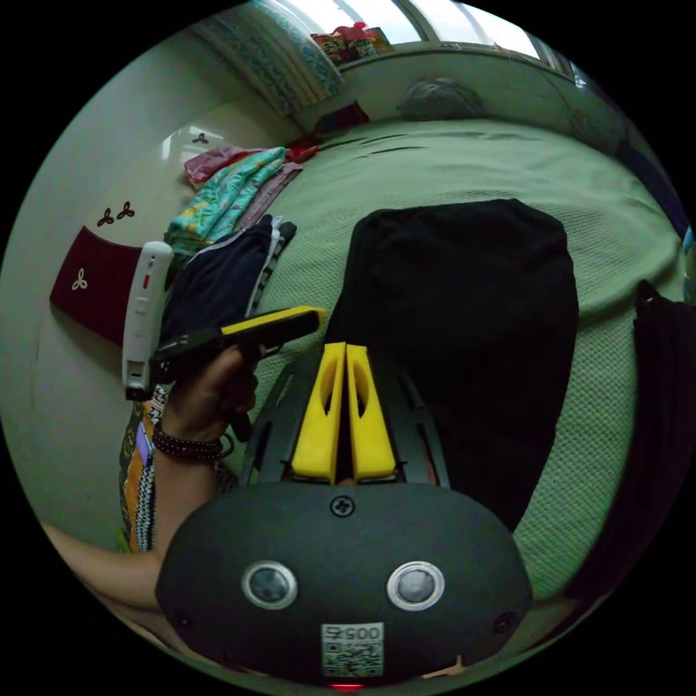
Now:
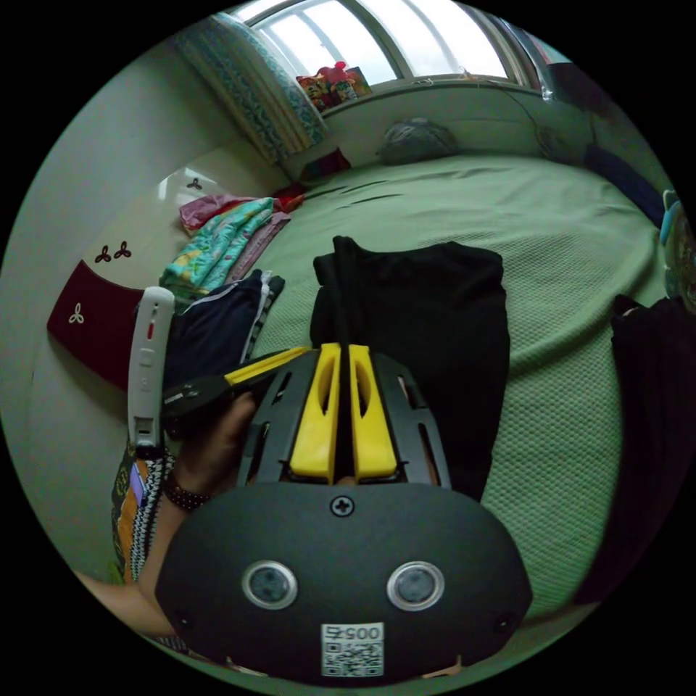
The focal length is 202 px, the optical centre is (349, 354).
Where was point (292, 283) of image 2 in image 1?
[304, 229]
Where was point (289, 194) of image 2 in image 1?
[302, 145]
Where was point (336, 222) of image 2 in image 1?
[352, 170]
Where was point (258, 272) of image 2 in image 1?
[268, 217]
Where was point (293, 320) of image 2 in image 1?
[305, 265]
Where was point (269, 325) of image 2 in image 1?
[279, 271]
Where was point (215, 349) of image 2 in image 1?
[222, 296]
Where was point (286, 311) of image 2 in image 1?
[297, 257]
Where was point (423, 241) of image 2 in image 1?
[446, 192]
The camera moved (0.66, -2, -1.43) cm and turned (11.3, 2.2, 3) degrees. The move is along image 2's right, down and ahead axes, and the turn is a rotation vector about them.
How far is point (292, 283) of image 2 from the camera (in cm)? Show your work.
Match in image 1: (304, 229)
Lens distortion: too large to triangulate
Depth ~ 43.8 cm
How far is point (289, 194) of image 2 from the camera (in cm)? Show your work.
Match in image 1: (302, 145)
Lens distortion: too large to triangulate
Depth ~ 92.6 cm
